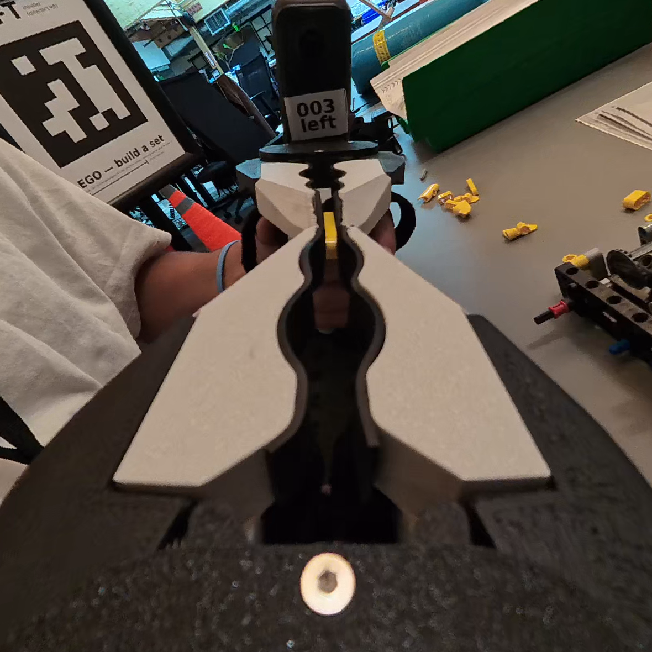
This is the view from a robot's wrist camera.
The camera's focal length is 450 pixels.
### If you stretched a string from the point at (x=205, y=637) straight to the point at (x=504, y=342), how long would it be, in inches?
It's about 2.7 in.

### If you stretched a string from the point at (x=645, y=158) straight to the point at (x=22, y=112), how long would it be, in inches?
It's about 26.8 in.

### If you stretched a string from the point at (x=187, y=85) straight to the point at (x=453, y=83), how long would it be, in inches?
It's about 47.0 in.

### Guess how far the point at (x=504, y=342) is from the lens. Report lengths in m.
Its depth is about 0.089 m.

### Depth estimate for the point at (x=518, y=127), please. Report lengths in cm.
Roughly 46.3 cm.

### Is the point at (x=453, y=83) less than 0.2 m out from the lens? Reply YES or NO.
NO.

